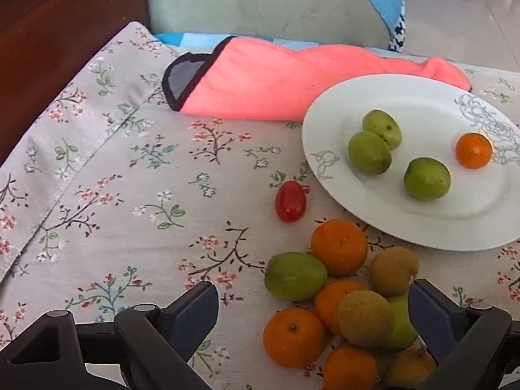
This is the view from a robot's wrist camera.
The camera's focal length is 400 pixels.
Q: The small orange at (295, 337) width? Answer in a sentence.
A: The estimated width of the small orange at (295, 337) is 3.1 centimeters.
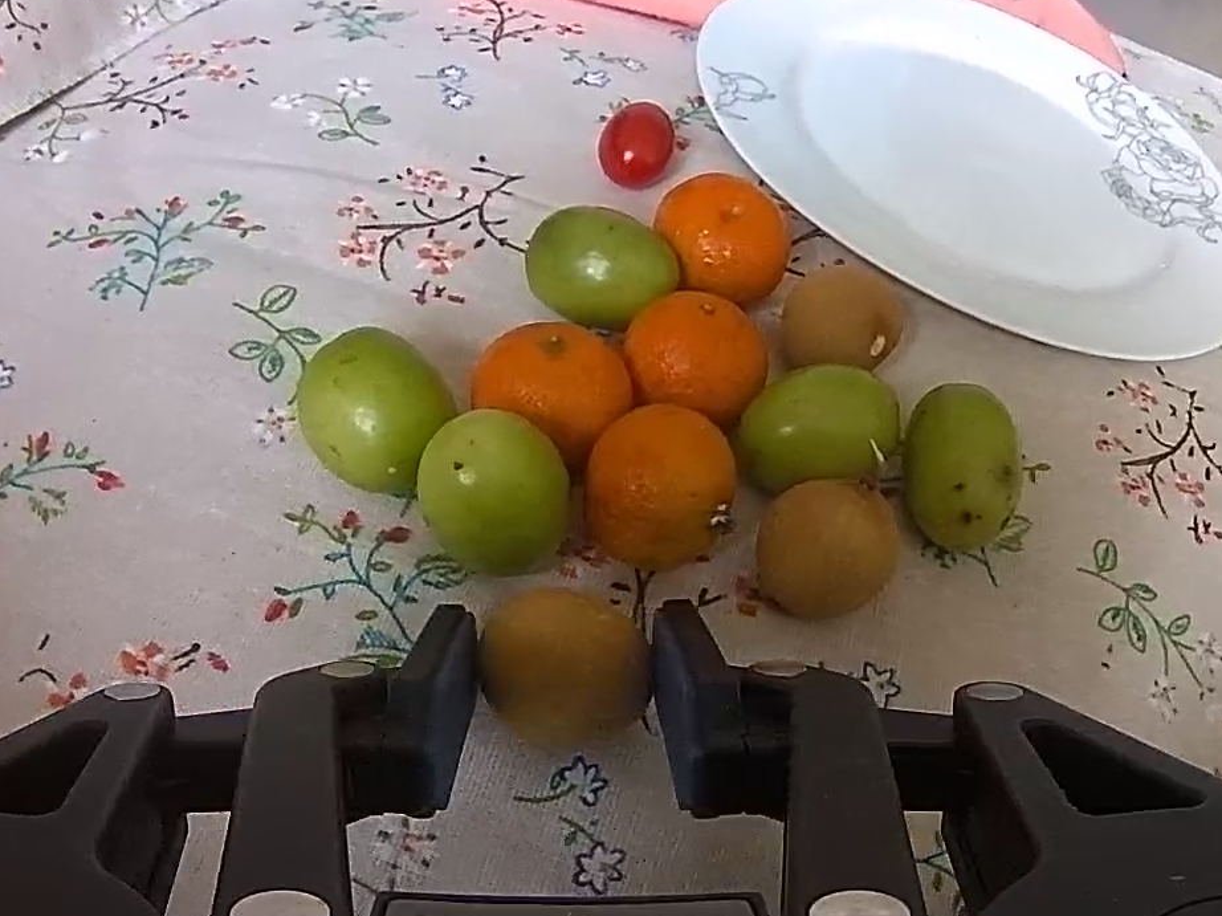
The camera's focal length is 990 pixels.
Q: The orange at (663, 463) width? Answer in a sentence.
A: The estimated width of the orange at (663, 463) is 2.7 centimeters.
